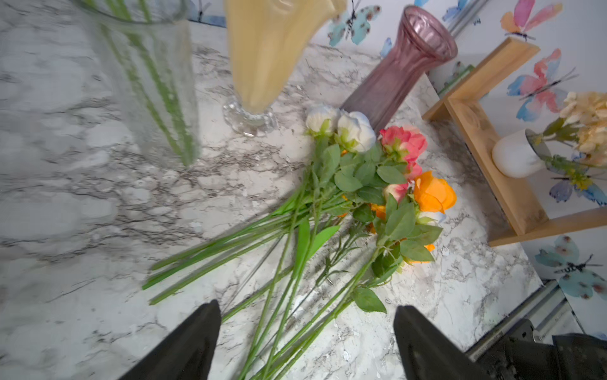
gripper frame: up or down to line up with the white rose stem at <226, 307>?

Shift down.

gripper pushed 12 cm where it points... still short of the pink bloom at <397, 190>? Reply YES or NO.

YES

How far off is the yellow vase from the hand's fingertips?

Close to 23.7 cm.

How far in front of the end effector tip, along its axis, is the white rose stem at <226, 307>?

Approximately 12.1 cm.

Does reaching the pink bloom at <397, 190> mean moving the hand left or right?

Right for the pink bloom at <397, 190>.

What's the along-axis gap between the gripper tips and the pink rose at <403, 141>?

It's 32.5 cm.

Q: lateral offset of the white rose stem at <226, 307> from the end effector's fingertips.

Approximately 10.4 cm to the left.

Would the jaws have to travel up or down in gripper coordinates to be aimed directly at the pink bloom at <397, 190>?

Shift down.

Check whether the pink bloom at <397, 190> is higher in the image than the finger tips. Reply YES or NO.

YES.

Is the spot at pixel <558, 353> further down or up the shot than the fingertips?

In the shot, the spot at pixel <558, 353> appears further down.

